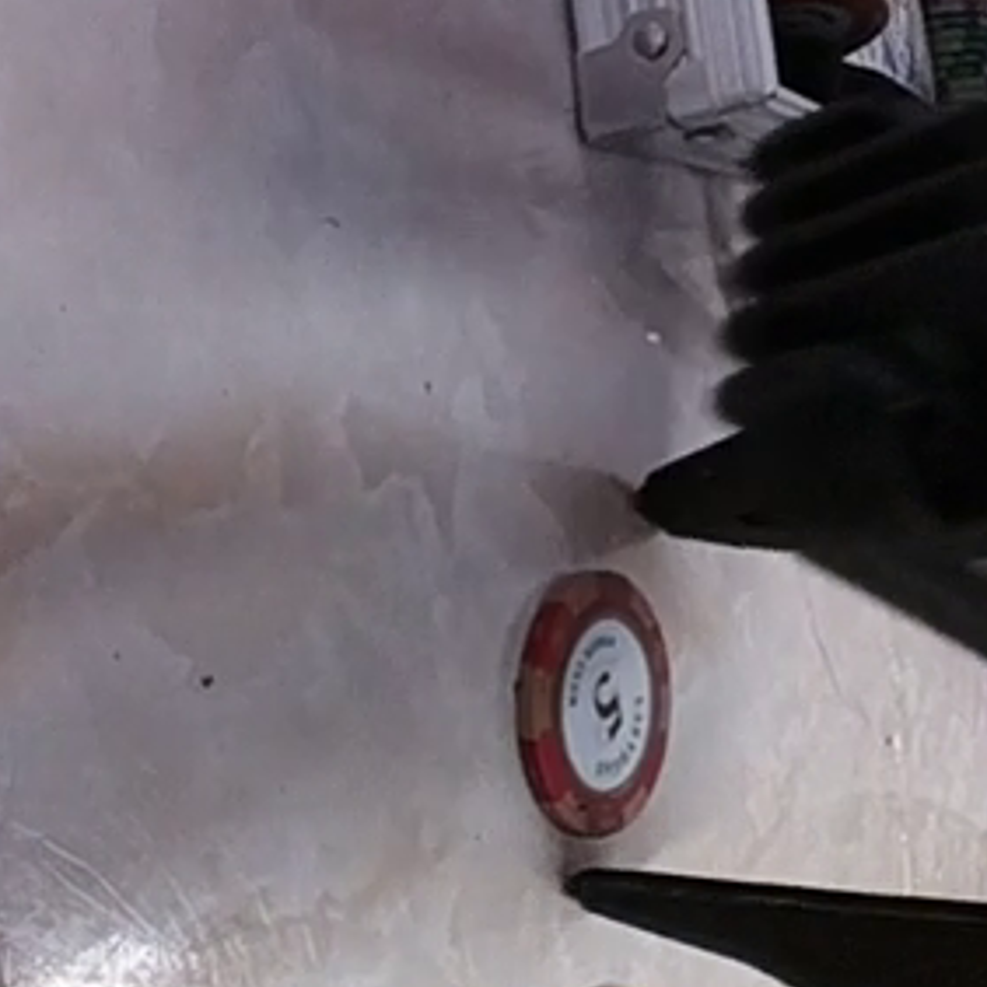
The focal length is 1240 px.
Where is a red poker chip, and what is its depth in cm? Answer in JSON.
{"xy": [593, 698], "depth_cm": 18.2}
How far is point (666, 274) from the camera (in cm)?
21.4
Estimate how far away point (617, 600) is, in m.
0.19
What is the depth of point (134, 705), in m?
0.11
